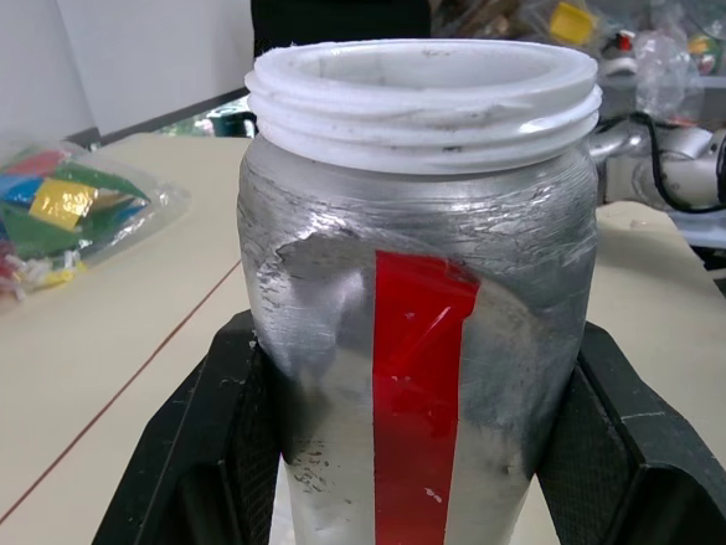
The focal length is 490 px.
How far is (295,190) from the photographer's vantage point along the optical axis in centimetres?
6.0

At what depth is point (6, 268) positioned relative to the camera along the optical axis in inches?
14.43

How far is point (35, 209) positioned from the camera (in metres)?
0.395

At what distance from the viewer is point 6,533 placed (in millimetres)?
219

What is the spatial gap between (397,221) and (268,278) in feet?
0.064

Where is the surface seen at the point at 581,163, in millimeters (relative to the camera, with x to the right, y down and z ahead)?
(28, -14, 63)

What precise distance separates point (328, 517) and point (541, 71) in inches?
3.06

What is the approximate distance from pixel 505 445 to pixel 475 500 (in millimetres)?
12

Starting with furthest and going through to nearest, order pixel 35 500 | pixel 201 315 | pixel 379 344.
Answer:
1. pixel 201 315
2. pixel 35 500
3. pixel 379 344

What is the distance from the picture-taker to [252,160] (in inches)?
2.57

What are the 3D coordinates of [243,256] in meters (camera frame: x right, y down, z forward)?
(-0.017, -0.002, 0.069)

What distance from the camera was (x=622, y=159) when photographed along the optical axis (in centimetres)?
39.3

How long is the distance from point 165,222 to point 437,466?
48.2 cm

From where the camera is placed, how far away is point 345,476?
74mm

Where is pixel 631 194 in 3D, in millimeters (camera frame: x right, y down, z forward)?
(218, -64, 401)

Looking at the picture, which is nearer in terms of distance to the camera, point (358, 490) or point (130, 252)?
point (358, 490)

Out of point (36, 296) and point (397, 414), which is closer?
point (397, 414)

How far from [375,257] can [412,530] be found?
0.048 metres

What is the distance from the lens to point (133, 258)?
1.434ft

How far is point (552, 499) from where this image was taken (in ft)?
0.249

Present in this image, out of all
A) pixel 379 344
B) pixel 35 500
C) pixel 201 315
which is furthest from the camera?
pixel 201 315
